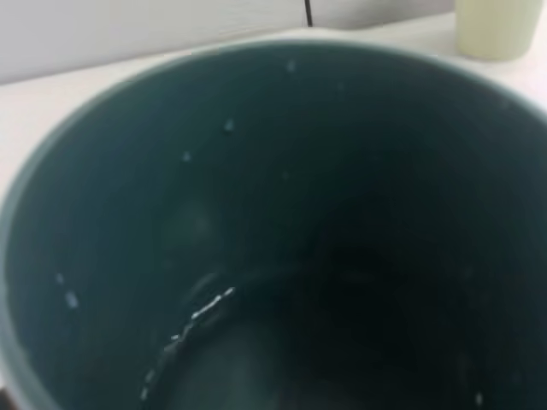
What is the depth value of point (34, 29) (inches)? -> 17.1 inches
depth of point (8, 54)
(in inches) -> 17.5 inches
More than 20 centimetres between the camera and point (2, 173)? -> Yep
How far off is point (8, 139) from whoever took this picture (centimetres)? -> 35.2 centimetres
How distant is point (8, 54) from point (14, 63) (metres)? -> 0.009 metres
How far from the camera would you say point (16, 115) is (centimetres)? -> 37.8 centimetres
